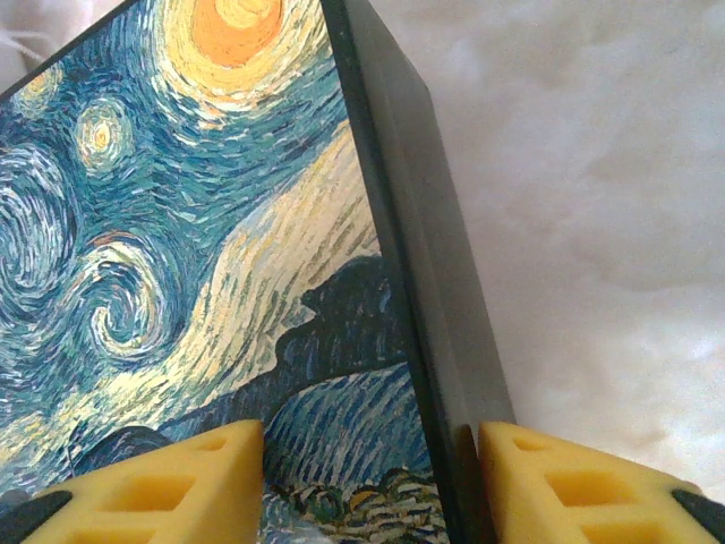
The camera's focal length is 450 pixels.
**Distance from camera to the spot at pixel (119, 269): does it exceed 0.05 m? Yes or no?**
yes

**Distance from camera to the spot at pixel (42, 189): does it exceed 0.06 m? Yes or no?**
yes

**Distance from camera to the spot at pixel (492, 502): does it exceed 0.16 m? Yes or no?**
no

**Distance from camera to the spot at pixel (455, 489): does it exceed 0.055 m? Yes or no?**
yes

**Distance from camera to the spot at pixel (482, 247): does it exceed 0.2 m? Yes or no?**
no

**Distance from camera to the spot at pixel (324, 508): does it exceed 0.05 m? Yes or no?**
yes

